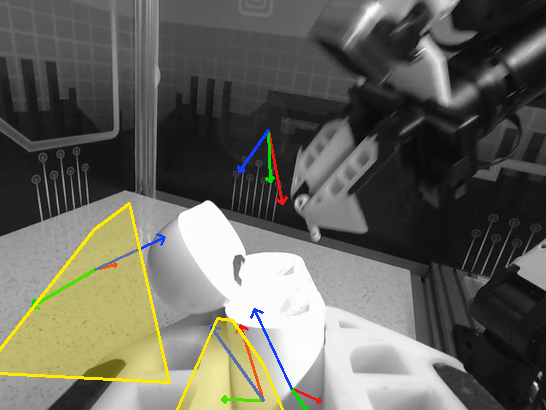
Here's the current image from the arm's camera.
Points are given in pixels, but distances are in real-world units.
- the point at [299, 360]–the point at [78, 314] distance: 46.7 centimeters.
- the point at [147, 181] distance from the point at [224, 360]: 87.7 centimeters.
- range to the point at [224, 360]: 7.0 centimeters.
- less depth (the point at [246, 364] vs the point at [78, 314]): The point at [246, 364].
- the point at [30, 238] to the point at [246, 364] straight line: 66.7 centimeters.
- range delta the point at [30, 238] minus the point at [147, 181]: -29.8 centimeters.
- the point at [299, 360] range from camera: 6.5 centimeters.
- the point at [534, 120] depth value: 58.4 centimeters.
